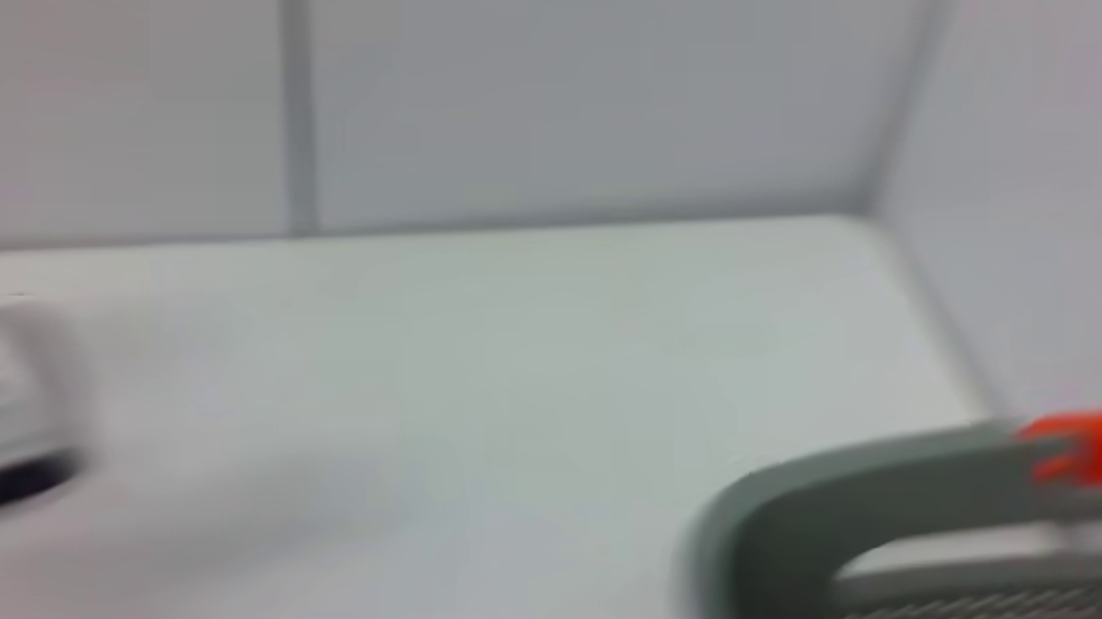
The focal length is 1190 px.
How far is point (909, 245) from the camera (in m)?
0.719
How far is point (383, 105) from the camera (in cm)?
63.3
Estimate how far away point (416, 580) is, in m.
0.525
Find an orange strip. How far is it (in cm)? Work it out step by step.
Pixel: (1091, 442)
Opposite edges: (1089, 412), (1089, 483)
Span in the image = 483 - 412 = 71 px
Actual span ≈ 2.1 cm
Depth = focal length · actual span / span in the image = 1190 · 2.1 / 71 = 35.2 cm
